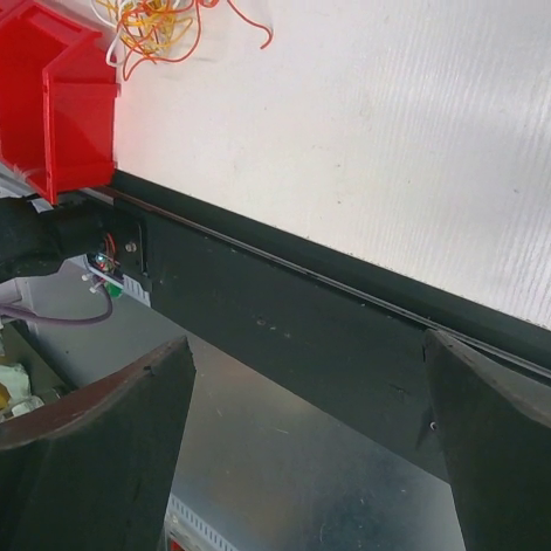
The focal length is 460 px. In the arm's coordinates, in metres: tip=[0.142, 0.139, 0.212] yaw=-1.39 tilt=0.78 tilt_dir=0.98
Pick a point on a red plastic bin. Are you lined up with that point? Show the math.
Red plastic bin: at (52, 88)
Spot straight below the gripper: (490, 222)
Gap right in the picture ≈ -0.397 m
Gap up in the picture ≈ 0.094 m
Picture right, in the arm's axes = (cos(yaw), sin(yaw)) = (cos(-1.39), sin(-1.39)) = (0.180, -0.984)
Picture up, in the arm's axes = (-sin(yaw), cos(yaw)) = (0.984, 0.180)
Move = gap right × picture right + gap up × picture up = -0.397 × (0.180, -0.984) + 0.094 × (0.984, 0.180) = (0.021, 0.408) m
Target = tip + move = (0.142, 0.139) + (0.021, 0.408) = (0.163, 0.547) m
Distance to move = √(0.021² + 0.408²) = 0.409 m
Lined up (within 0.02 m)? 0.409 ≥ 0.02, so no
